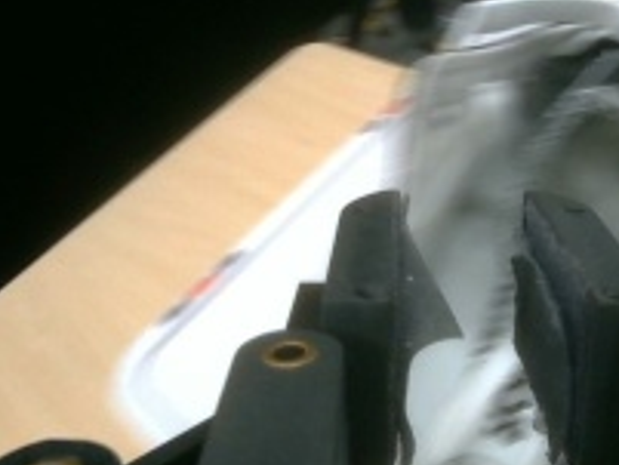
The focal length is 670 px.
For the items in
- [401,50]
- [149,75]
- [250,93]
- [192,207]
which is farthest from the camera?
[401,50]

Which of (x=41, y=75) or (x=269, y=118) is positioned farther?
(x=41, y=75)

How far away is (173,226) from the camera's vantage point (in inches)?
22.02

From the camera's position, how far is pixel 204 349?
0.239 metres

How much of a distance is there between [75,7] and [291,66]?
0.511 metres

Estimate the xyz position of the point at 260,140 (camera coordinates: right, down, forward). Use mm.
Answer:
(-41, -81, 591)

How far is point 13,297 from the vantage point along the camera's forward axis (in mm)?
578

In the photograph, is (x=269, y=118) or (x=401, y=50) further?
(x=401, y=50)

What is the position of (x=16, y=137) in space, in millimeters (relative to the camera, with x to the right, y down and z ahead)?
(-416, -139, 1017)

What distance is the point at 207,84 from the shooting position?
48.39 inches

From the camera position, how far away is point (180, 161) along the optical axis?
613 millimetres

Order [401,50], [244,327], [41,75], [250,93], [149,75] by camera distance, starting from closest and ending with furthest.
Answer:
[244,327], [250,93], [41,75], [149,75], [401,50]

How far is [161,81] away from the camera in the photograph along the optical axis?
3.796 ft

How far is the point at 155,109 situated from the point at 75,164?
162mm

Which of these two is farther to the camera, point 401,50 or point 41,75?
point 401,50

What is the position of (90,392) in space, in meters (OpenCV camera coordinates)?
(-0.146, 0.108, 0.482)

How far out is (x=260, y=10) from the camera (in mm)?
1252

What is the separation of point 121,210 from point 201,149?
3.40 inches

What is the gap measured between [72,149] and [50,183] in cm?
6.1

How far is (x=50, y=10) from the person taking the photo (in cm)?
98.3

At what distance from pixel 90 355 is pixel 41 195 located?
63.8 centimetres

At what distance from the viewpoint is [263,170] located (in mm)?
562

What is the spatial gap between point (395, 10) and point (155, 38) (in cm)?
68.1
